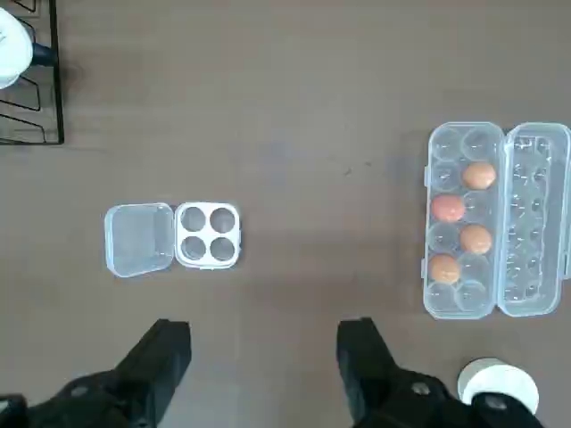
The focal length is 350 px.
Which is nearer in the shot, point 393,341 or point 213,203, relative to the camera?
point 213,203

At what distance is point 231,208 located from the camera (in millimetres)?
538

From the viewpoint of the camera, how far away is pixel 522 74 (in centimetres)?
53.3

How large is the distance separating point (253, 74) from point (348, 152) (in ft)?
0.642

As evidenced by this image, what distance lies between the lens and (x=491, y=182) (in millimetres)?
508

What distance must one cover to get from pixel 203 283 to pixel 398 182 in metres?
0.364

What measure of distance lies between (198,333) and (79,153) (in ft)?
1.184

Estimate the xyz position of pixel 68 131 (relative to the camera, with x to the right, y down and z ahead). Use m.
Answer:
(-0.363, -0.142, 0.565)

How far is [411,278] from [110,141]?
54.8cm

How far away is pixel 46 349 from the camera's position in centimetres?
60.5

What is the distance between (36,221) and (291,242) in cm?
43.5

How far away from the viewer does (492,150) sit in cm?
52.3

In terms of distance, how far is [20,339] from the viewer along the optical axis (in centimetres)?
60.4

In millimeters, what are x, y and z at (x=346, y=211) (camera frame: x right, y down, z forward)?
(95, -10, 565)

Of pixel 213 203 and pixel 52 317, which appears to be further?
pixel 52 317

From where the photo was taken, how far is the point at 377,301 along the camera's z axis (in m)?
0.579

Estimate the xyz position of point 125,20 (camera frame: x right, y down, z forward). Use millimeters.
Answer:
(-259, -315, 544)

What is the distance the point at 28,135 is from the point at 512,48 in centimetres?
78.8

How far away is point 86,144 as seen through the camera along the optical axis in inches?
22.29

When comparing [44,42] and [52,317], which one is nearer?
[44,42]

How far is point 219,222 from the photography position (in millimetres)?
569
